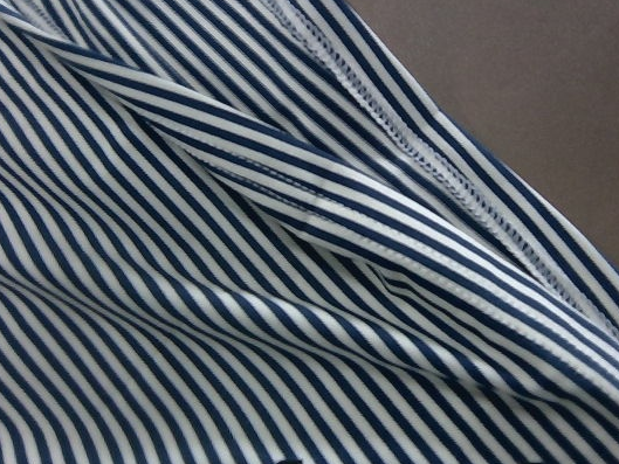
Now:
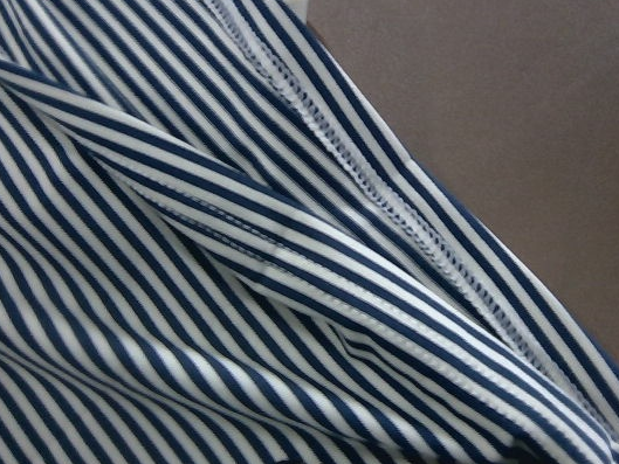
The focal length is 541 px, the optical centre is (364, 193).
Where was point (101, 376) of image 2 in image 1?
[169, 319]
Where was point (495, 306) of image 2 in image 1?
[524, 244]
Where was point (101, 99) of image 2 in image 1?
[153, 72]
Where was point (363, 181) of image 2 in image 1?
[395, 134]
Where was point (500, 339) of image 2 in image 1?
[529, 274]
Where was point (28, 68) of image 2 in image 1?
[86, 48]
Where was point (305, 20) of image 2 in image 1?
out of view
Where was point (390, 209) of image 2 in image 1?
[421, 159]
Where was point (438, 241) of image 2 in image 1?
[467, 186]
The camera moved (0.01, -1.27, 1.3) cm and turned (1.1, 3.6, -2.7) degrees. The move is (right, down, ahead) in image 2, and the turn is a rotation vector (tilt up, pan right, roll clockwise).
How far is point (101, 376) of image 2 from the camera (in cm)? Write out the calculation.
In image 1: (169, 319)
Lens distortion: small
Without the rotation = (169, 319) rotated by (-1.1, -3.6, 2.7) degrees = (122, 323)
Parallax in y = 323 - 376 = -53 px
Pixels from centre = 323 - 193 = 130 px
Depth = (focal length * move down - pixels from centre * move ahead) / parallax = (541 * (-1.27) - 130 * 1.3) / (-53) = (-687.07 - 169) / (-53) = -856.07 / (-53) = 16.2 cm
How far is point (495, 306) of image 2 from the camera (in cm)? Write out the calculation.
In image 1: (524, 244)
Lens distortion: small
Without the rotation = (524, 244) rotated by (-1.1, -3.6, 2.7) degrees = (485, 260)
Parallax in y = 260 - 306 = -46 px
Pixels from centre = 260 - 193 = 67 px
Depth = (focal length * move down - pixels from centre * move ahead) / parallax = (541 * (-1.27) - 67 * 1.3) / (-46) = (-687.07 - 87.1) / (-46) = -774.17 / (-46) = 16.8 cm
